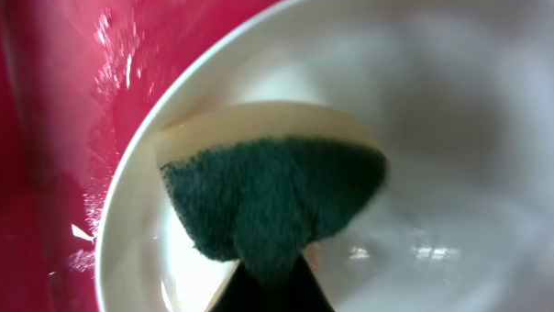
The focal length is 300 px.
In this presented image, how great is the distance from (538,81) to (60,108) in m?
0.150

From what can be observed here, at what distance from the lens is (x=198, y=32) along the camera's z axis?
0.086 m

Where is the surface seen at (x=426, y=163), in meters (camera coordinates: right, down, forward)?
(0.052, 0.003, 0.104)

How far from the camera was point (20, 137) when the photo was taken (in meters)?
0.088

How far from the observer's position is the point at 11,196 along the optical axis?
3.58 inches

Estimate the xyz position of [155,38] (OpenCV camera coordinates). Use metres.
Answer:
(-0.035, -0.034, 0.085)

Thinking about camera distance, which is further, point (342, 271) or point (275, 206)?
point (342, 271)

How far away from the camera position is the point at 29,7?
0.257ft

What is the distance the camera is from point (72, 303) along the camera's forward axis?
110 millimetres

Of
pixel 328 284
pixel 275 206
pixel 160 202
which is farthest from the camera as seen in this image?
pixel 328 284

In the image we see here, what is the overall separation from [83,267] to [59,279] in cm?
1.0

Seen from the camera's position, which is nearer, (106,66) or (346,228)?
(106,66)

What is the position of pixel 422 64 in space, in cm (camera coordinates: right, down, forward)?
(4.5, -2.8, 9.1)

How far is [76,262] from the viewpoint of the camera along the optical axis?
0.104 m

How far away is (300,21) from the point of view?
8.4cm

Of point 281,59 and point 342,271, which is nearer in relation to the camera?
point 281,59

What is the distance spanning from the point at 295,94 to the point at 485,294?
0.399 feet

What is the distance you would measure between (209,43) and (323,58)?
0.110 ft

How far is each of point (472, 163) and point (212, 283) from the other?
0.103m

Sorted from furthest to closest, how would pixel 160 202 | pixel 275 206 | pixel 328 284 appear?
pixel 328 284
pixel 160 202
pixel 275 206

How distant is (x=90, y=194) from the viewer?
0.097m

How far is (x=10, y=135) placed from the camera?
0.284 feet
